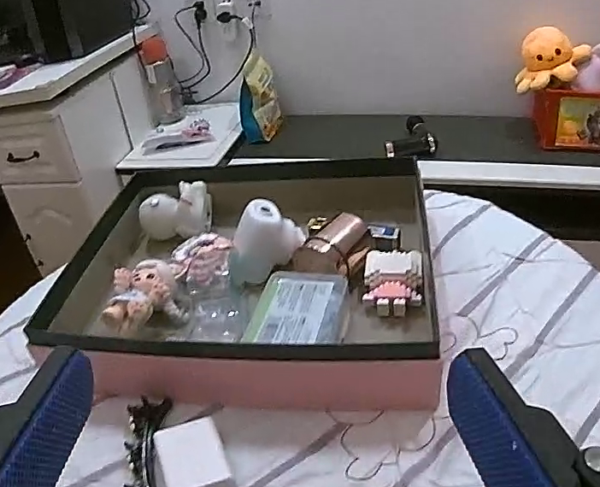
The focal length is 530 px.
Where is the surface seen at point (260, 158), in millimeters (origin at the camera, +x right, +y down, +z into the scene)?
(-101, -216, 1332)

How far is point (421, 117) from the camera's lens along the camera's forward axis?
1340 mm

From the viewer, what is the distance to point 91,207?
1.246m

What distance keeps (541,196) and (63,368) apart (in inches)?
46.58

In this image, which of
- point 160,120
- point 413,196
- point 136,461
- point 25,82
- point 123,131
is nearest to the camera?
point 136,461

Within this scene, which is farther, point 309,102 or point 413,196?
point 309,102

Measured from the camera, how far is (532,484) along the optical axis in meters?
0.073

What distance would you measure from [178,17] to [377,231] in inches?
49.57

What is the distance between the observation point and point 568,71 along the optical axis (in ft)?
3.531

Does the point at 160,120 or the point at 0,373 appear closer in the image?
the point at 0,373

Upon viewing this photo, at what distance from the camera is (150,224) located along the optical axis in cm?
47.4

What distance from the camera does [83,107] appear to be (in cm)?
118.5

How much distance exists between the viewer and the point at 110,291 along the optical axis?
44.2 centimetres

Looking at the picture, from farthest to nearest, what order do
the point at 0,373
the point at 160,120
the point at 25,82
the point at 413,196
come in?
the point at 160,120
the point at 25,82
the point at 413,196
the point at 0,373

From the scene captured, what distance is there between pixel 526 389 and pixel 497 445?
0.255 metres

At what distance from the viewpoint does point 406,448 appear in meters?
0.292

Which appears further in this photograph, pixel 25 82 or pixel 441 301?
pixel 25 82

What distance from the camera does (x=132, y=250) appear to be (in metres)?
0.488

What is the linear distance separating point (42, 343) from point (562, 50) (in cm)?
122.1

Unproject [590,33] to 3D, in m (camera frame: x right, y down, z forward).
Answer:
(0.786, -0.545, 1.175)

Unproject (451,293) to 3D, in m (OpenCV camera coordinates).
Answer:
(0.117, 0.039, 0.394)

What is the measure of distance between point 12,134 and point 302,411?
1.145 metres

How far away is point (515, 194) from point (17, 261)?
1693 millimetres
